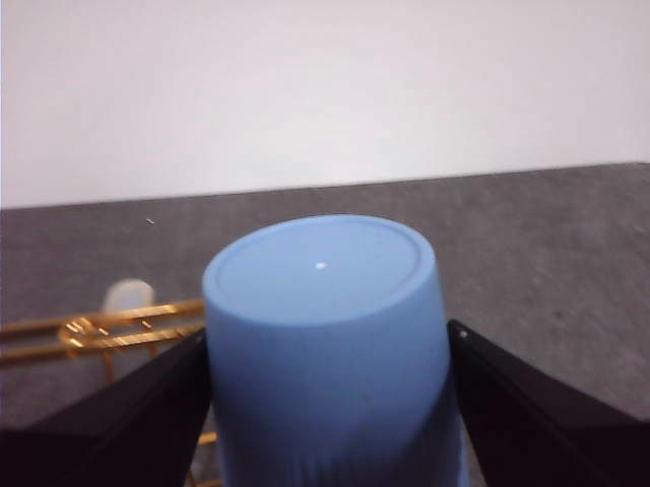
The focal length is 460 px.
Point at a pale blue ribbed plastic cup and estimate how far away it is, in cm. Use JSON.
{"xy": [328, 347], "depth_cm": 9.2}
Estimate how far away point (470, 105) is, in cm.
60.8
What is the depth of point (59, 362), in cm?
38.7
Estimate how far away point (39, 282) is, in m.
0.474
